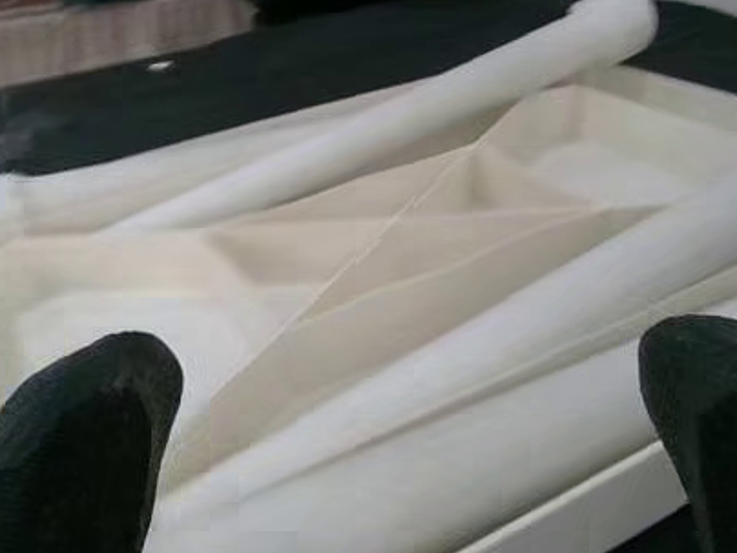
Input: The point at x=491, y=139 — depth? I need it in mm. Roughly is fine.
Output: ~404mm.
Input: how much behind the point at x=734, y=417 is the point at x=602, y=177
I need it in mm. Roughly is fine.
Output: ~324mm.
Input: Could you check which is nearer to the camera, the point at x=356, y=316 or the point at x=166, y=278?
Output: The point at x=356, y=316.
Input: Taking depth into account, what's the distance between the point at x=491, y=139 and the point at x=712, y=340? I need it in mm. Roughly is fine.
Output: ~326mm.
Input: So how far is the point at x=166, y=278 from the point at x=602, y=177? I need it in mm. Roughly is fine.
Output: ~236mm.
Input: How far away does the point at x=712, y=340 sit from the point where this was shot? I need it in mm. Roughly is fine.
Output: ~89mm.
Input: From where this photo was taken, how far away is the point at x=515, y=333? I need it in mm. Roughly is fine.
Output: ~237mm.
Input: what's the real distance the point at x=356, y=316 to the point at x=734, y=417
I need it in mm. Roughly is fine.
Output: ~166mm.
